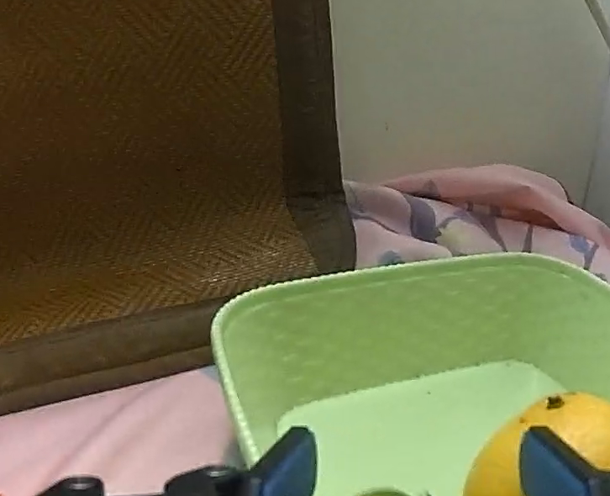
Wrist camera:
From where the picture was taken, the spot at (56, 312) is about 312 millimetres away.
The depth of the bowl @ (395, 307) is 273 millimetres.
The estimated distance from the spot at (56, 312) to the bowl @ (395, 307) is 177 millimetres.
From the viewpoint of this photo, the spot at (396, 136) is 409 millimetres away.
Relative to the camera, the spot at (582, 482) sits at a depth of 93 millimetres.
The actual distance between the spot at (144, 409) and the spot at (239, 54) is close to 187 millimetres.
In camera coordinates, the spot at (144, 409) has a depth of 263 millimetres.
